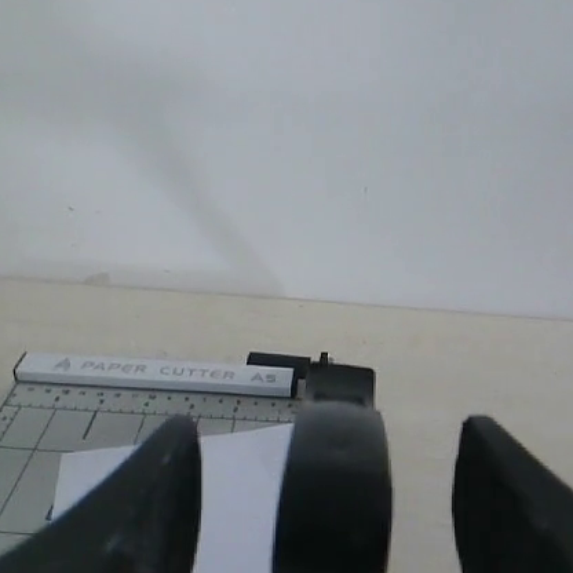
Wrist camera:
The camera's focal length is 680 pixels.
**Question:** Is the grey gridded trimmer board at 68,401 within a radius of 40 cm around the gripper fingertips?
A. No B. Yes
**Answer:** B

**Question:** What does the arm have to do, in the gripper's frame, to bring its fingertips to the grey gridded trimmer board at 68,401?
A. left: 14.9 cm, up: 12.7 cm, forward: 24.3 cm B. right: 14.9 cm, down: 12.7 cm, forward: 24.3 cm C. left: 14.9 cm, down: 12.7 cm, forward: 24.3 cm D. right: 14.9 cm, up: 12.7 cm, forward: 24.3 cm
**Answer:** C

